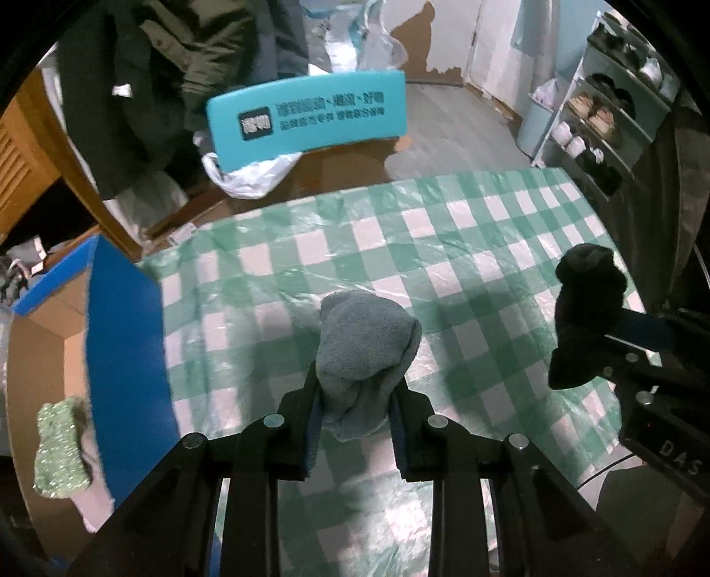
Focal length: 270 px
Operator: Quick one: depth of the green checked tablecloth at pixel (466, 275)? Roughly is fine.
Robot: 0.27 m
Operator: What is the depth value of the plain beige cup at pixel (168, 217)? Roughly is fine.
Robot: Can't see any plain beige cup
Operator: Give the pixel coordinates of a grey-blue rolled sock.
Robot: (366, 342)
Operator: Determine whether the spot at pixel (518, 431) is located at a distance greater than 0.16 m from the camera.
Robot: Yes
